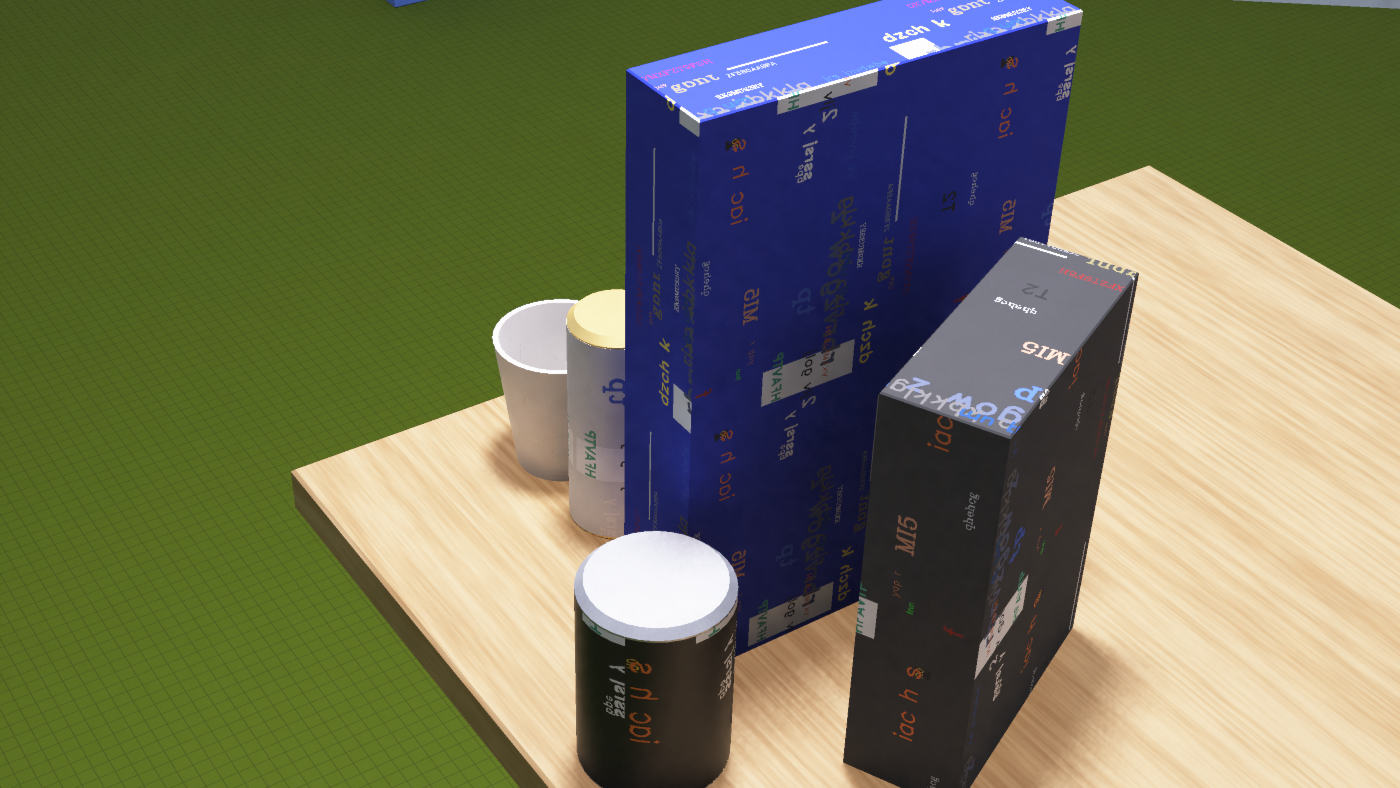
Prompt: Does the gap between the lens and pixel (1237,561) exceed 60 cm? Answer yes or no.
Response: yes

Prompt: Estimate the camera's range to the box located at (816,264). In centimetres, please. No need to be exact. Answer in a sentence.
Response: I'd estimate 87 cm.

Prompt: Range to pixel (179,633), in centimetres? No need to be exact. Answer in a sentence.
Response: I'd estimate 236 cm.

Prompt: How much further from the lens than pixel (1045,655) is pixel (333,171), in centimetres? No need to be exact. Answer in a sentence.
Response: It's 234 cm deeper.

Prompt: What's the camera depth reading for the can located at (654,661), in centimetres? No need to be exact. Tell me briefly.
Response: Approximately 84 cm.

Prompt: i need the depth for pixel (550,372)
In centimetres, please. No need to be exact. Tell me briefly.
Response: Roughly 104 cm.

Prompt: What's the as-the-crow-flies distance from the box located at (816,264) to pixel (179,633), in centimetres? No need to be exact. Answer in a sentence.
Response: It's about 168 cm.

